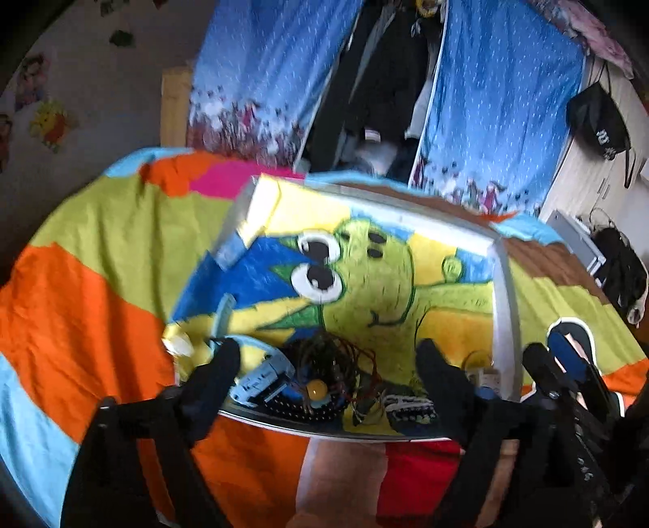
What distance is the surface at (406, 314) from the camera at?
25.4 centimetres

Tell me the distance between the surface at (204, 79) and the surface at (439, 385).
119.9 centimetres

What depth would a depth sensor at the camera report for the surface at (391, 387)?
21.6 centimetres

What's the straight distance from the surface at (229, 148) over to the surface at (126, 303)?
93.8 centimetres

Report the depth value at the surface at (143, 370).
18.2 centimetres

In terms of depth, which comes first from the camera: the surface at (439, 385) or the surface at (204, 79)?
The surface at (439, 385)

